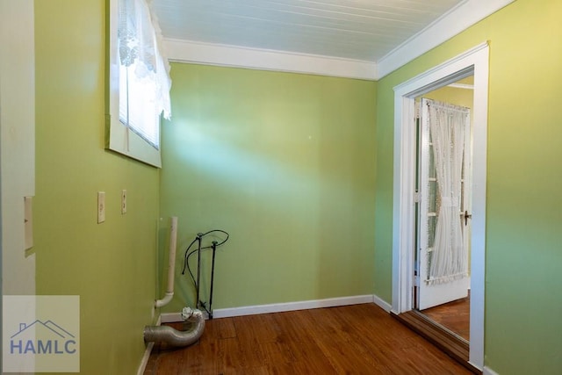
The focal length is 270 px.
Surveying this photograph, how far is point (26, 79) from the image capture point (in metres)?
0.60

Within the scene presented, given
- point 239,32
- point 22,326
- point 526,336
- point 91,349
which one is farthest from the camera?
point 239,32

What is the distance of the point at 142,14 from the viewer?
136 cm

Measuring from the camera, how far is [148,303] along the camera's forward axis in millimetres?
2053

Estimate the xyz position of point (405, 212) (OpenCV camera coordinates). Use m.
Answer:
(1.19, 0.24, 2.64)

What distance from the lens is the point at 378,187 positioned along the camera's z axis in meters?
2.96

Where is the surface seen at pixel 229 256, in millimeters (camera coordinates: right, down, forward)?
(-494, 667, 2643)

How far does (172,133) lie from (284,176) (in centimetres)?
112

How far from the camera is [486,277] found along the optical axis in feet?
5.89

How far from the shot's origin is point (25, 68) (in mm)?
597

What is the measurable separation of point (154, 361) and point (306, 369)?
1.08m

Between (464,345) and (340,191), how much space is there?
1609 millimetres

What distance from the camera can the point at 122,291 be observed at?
1378 millimetres

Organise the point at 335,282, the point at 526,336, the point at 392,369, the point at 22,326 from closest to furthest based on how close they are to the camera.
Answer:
the point at 22,326
the point at 526,336
the point at 392,369
the point at 335,282

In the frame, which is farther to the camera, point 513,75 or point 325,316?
point 325,316

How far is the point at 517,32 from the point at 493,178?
87 cm

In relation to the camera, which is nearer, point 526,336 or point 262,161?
point 526,336

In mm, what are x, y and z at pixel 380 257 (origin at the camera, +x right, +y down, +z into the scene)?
(1055, 744, 2908)

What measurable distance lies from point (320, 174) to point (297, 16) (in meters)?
1.41

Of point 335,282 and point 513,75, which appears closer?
point 513,75

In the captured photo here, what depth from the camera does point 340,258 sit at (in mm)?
2908

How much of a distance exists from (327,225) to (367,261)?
2.05 ft

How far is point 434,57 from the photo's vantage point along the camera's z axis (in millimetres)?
2234
